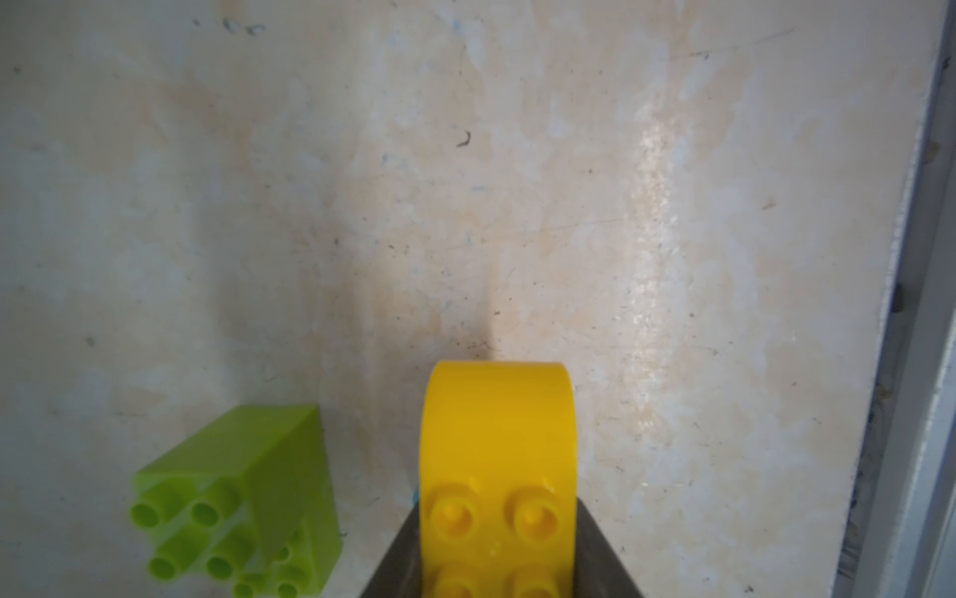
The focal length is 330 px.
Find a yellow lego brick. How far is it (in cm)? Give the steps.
Position in the image: (499, 434)
Edges: (420, 479), (576, 479)
Span in the image = 576 - 420 = 156 px
Physical span ≈ 3.1 cm
Depth = focal length · physical span / span in the image = 330 · 3.1 / 156 = 6.6 cm
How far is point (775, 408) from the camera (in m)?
0.12
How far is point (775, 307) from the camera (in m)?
0.11
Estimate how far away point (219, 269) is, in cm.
11.1
